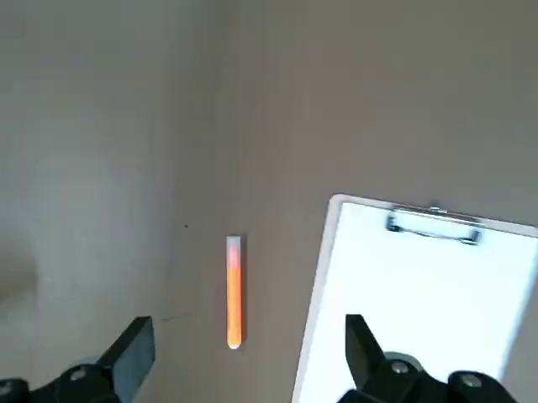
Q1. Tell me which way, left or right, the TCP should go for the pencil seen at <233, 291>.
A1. Left.

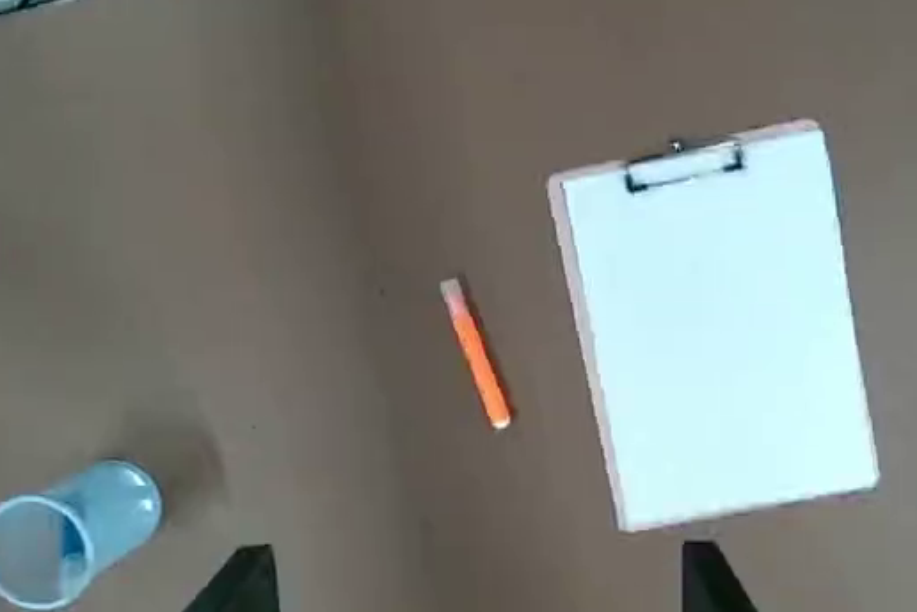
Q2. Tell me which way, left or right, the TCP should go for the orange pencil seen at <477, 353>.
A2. Left.

